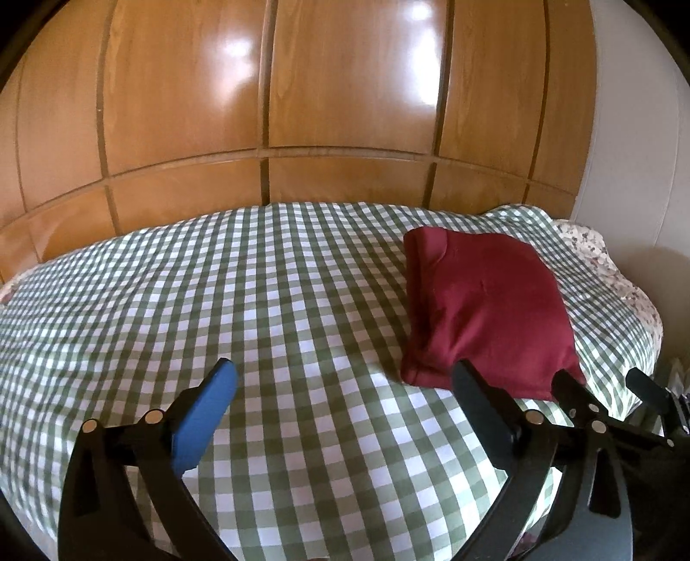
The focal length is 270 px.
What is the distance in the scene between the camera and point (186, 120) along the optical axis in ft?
1.294

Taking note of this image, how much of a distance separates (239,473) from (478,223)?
654 millimetres

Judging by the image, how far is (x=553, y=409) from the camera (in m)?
0.201

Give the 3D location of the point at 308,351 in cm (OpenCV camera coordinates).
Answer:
(-3.6, 6.2, 26.2)

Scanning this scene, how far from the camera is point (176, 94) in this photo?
1.149 feet

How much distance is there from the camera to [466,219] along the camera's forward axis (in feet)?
1.863

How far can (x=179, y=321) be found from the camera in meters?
0.285

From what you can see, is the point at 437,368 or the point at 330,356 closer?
the point at 437,368

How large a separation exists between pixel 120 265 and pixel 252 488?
1.487 feet

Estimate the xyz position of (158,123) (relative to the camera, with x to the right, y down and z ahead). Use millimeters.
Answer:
(-385, -346, 374)

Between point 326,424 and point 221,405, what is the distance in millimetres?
129

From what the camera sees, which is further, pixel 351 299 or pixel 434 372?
pixel 351 299

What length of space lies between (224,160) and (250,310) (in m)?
0.367

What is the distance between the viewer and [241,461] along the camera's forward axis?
0.537 feet

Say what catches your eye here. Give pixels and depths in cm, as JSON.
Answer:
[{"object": "green-and-white checked sheet", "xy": [268, 311], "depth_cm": 30.6}]

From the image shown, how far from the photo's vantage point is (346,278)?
0.364 metres

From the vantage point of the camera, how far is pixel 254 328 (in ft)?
0.934
